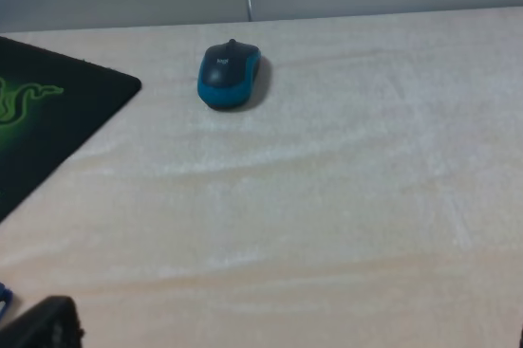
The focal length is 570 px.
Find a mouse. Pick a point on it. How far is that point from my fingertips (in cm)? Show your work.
Where the fingertips would meet: at (299, 337), depth ≈ 12.0 cm
Mouse: at (227, 73), depth ≈ 54.7 cm
Ahead = object depth - fingertip depth = 54.7 - 12.0 = 42.7 cm
Right of the fingertips ≈ -5.2 cm
Down from the fingertips ≈ -14.3 cm
Total distance = √(ahead² + right² + down²) = √(42.7² + (-5.2)² + (-14.3)²) = 45.3 cm
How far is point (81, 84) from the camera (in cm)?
60.8
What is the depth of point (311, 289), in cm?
41.8
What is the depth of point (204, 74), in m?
0.553
